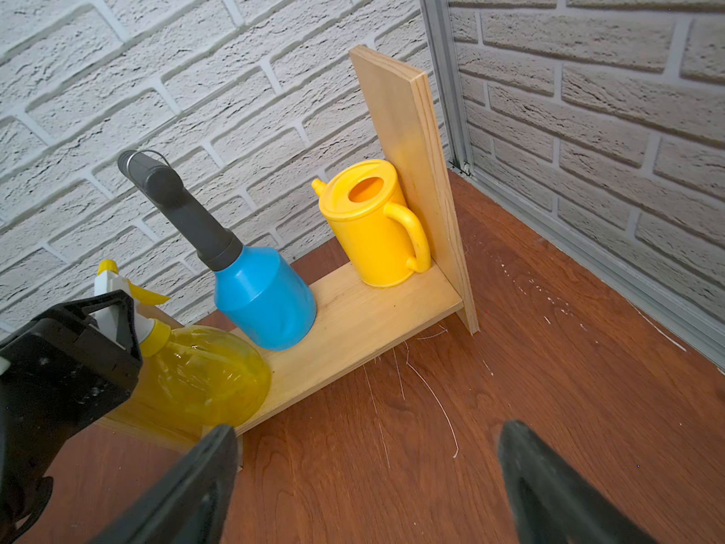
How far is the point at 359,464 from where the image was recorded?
367 millimetres

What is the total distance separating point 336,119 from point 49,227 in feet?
1.65

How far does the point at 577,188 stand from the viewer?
411 mm

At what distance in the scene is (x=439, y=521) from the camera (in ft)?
0.99

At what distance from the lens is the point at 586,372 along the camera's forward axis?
0.33 metres

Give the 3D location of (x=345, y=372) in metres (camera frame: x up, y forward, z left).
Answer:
(-0.110, 0.362, 0.019)

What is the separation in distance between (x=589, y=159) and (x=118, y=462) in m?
0.83

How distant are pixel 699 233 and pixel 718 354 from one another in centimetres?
11.2

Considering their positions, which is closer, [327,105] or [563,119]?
[563,119]

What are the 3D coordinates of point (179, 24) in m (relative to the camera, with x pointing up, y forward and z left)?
(0.323, 0.427, 0.255)

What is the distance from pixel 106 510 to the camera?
18.64 inches

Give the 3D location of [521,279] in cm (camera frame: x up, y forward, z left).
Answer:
(-1.0, 42.5, -22.5)

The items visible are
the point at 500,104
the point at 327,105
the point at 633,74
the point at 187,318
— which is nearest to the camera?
the point at 633,74

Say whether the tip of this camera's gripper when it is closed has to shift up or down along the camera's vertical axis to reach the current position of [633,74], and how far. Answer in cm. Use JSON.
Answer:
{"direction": "up", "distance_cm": 21.8}

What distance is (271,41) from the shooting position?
0.47m

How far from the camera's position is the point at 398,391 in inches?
15.87

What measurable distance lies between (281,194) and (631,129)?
0.53 metres

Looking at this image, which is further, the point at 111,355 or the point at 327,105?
the point at 327,105

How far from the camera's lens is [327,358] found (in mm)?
375

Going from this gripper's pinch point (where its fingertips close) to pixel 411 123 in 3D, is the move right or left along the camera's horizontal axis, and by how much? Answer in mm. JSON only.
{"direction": "right", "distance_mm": 35}

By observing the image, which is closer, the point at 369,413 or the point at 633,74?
the point at 633,74

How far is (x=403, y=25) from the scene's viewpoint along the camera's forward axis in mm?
505

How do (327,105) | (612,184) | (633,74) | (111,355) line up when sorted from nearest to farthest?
(111,355)
(633,74)
(612,184)
(327,105)

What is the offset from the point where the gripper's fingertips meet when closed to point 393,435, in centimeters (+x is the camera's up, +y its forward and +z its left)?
(-13.6, 27.5, -3.4)

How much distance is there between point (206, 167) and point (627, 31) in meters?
0.57

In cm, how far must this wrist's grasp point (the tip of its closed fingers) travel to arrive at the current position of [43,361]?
21.8

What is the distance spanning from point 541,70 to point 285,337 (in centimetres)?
44.2
